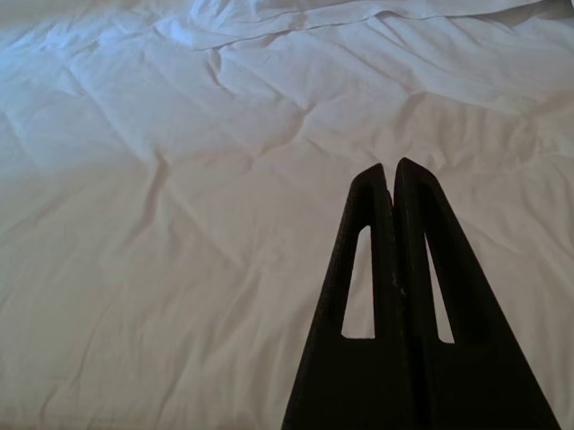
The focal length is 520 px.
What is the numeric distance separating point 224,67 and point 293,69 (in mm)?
109

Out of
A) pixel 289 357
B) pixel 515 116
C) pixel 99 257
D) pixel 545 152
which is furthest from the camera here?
pixel 515 116

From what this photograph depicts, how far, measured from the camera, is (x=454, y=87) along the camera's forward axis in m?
0.70

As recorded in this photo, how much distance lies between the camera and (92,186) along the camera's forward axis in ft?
2.02

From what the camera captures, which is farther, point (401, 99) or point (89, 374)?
point (401, 99)

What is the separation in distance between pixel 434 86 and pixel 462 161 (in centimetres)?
16.5

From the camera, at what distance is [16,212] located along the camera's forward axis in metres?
0.60

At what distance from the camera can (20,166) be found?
2.144 ft

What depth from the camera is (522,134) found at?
0.61m

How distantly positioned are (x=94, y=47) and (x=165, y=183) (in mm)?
387

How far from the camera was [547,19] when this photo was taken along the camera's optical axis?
0.80 meters

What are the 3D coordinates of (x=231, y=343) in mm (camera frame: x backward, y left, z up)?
(-457, 47, -111)

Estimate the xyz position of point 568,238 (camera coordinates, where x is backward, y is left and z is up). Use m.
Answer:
(-0.485, -0.281, -0.023)

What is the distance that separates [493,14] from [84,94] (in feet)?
2.16

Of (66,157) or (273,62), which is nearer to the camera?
(66,157)

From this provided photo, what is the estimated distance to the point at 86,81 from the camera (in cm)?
78.7

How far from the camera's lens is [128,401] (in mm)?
452
